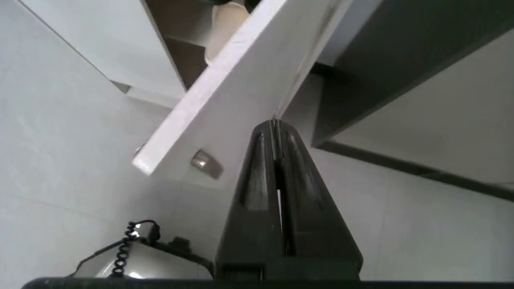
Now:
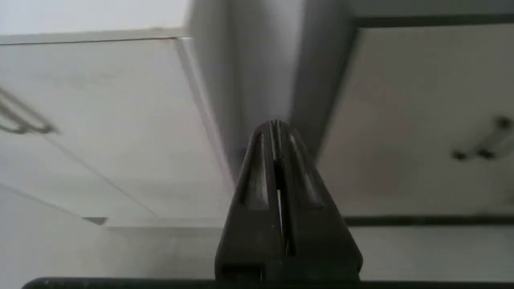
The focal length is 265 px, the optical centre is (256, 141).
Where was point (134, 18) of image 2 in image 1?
out of view
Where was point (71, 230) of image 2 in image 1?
[93, 91]
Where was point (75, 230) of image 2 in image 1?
[97, 92]
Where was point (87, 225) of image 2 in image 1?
[113, 90]
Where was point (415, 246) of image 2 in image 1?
[415, 195]
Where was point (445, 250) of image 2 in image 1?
[439, 204]
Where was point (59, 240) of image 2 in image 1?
[81, 97]
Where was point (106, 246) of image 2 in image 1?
[128, 116]
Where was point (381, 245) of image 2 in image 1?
[386, 185]
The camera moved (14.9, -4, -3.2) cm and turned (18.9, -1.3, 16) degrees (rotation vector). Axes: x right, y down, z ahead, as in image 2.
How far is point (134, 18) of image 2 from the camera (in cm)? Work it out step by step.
Match in image 1: out of view, so can't triangulate
Depth ≈ 28.4 cm
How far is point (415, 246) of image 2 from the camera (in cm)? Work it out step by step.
Match in image 1: (415, 195)
Lens distortion: small
Corrected for the turn = (415, 195) rotated by (-18.9, 1.3, -16) degrees = (463, 241)
Disparity in x = 463 - 415 = 48 px
Pixels from centre = 463 - 256 = 207 px
Depth = (focal length × move right - pixels from centre × move ahead) / disparity = (265 × 14.9 - 207 × (-3.2)) / 48 = (3948.5 - (-662.4)) / 48 = 4610.9 / 48 = 96.1 cm
